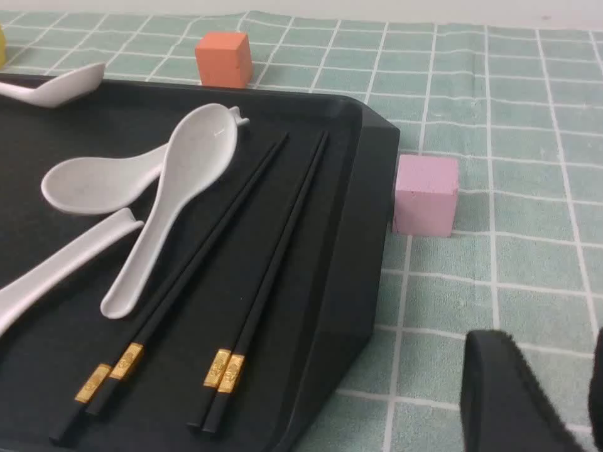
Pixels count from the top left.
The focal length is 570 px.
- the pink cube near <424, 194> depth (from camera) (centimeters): 31.7
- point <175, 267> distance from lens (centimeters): 31.8
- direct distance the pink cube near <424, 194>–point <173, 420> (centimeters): 17.5
